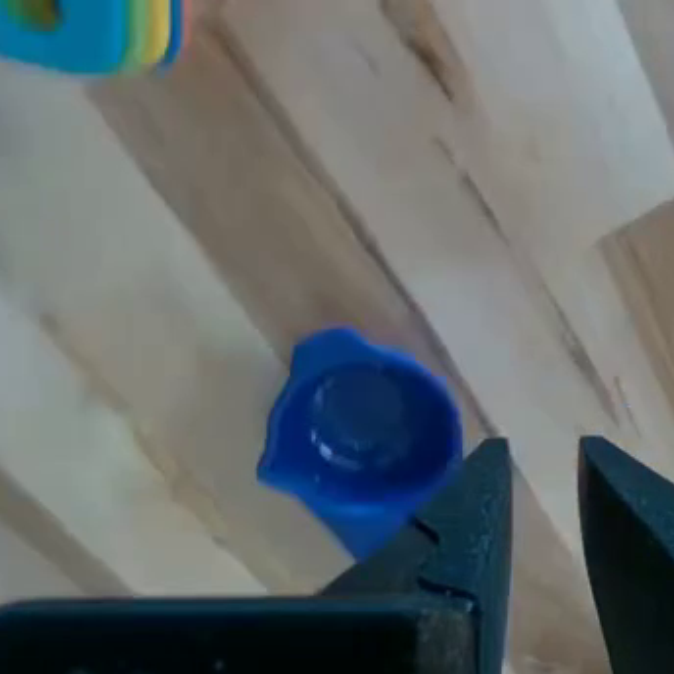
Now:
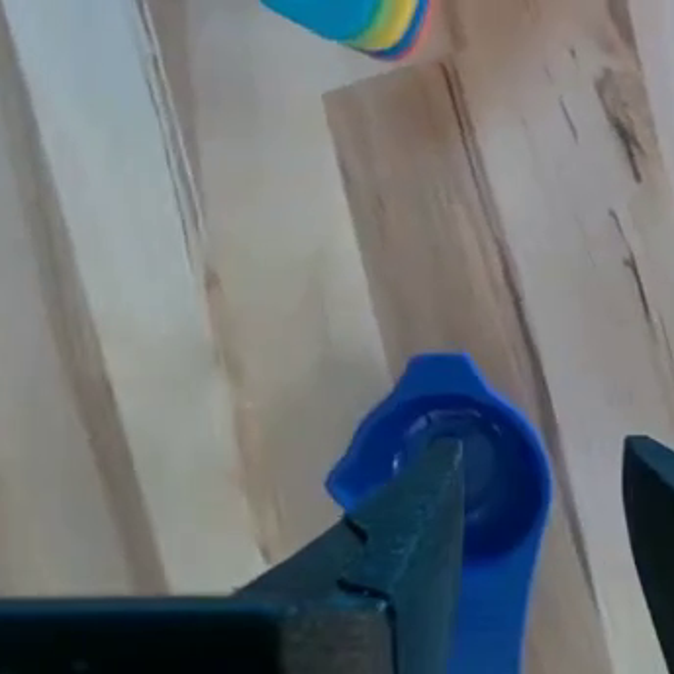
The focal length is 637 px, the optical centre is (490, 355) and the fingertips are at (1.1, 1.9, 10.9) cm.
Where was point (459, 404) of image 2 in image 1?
[355, 368]
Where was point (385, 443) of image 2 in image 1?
[297, 422]
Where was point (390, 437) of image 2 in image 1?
[300, 415]
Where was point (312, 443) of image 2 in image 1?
[228, 440]
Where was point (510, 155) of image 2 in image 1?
[313, 102]
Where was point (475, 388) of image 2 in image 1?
[369, 355]
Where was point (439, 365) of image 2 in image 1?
[328, 341]
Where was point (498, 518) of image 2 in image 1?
[409, 456]
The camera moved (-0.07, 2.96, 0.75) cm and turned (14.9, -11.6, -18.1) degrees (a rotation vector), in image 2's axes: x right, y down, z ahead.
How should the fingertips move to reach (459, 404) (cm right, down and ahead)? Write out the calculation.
In image 1: (355, 368)
Lens distortion: small
With the camera's turn undone = (355, 368) rotated by (-14.9, 11.6, 18.1) degrees = (459, 510)
Disparity in y = 510 - 404 = 106 px
Pixels from centre = 510 - 355 = 155 px
Depth = (focal length * move down - pixels from centre * move ahead) / disparity = (637 * 2.96 - 155 * 0.75) / 106 = (1885.52 - 116.25) / 106 = 1769.27 / 106 = 16.7 cm
Right of the camera = (x - centre x) * depth / focal length = (459 - 490) * 16.7 / 637 = -0.8 cm
Down from the camera = (y - centre y) * depth / focal length = (404 - 355) * 16.7 / 637 = 1.3 cm
From the fingertips = (right, down, depth) - fingertips = (-0.8, 1.3, 16.7) - (1.1, 1.9, 10.9) = (-1.9, -0.6, 5.8) cm
Is that point where the fingertips would close? no
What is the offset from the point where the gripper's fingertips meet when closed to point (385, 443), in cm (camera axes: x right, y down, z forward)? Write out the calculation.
In image 1: (297, 422)
Lens distortion: small
With the camera's turn undone = (297, 422) rotated by (-14.9, 11.6, 18.1) degrees = (386, 544)
Disparity in y = 544 - 443 = 101 px
Pixels from centre = 544 - 355 = 189 px
Depth = (focal length * move down - pixels from centre * move ahead) / disparity = (637 * 2.96 - 189 * 0.75) / 101 = (1885.52 - 141.75) / 101 = 1743.77 / 101 = 17.3 cm
Right of the camera = (x - centre x) * depth / focal length = (385 - 490) * 17.3 / 637 = -2.9 cm
Down from the camera = (y - centre y) * depth / focal length = (443 - 355) * 17.3 / 637 = 2.4 cm
From the fingertips = (right, down, depth) - fingertips = (-2.9, 2.4, 17.3) - (1.1, 1.9, 10.9) = (-4.0, 0.5, 6.4) cm
Is that point where the fingertips would close? no
